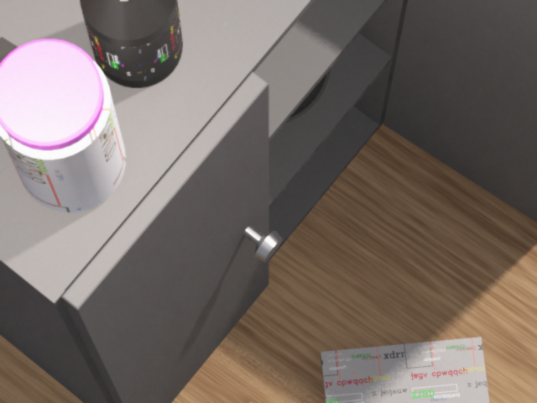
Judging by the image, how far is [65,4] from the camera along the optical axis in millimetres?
1282

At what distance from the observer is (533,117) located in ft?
5.36

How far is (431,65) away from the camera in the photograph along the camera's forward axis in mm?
1678

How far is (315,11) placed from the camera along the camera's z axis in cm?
149.9

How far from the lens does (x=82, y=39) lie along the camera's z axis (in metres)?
1.27

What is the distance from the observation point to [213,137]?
49.50 inches

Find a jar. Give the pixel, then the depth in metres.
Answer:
(60, 125), 1.101 metres

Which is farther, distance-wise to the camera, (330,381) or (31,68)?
(330,381)

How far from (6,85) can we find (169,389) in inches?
28.16

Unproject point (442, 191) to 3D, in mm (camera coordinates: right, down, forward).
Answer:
(175, -10, 1897)

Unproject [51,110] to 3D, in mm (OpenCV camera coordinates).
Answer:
(-127, -53, 1104)

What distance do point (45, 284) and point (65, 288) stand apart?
0.01 m

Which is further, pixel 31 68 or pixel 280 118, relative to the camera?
pixel 280 118

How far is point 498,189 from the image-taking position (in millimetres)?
1867

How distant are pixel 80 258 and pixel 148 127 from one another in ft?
0.33

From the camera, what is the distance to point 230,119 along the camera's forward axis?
1.26m

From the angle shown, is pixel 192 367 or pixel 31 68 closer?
pixel 31 68

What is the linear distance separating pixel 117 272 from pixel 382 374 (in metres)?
0.63
